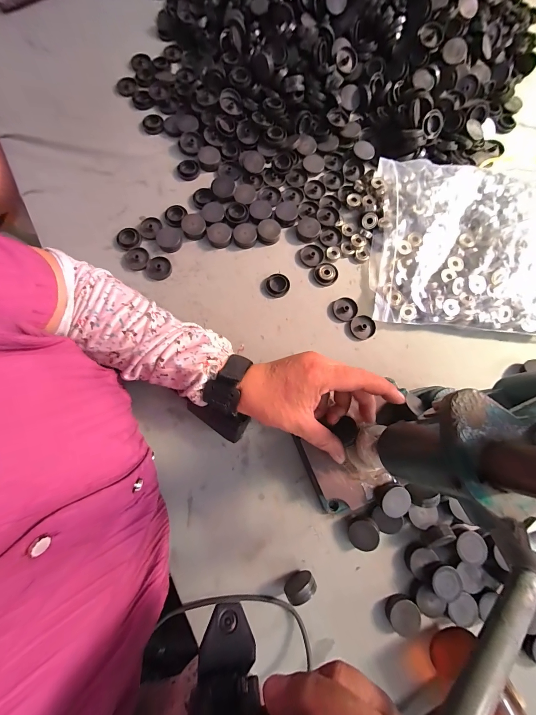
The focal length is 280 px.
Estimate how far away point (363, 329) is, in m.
0.381
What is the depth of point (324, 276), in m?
0.398
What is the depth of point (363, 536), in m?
0.314
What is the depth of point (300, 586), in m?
0.292
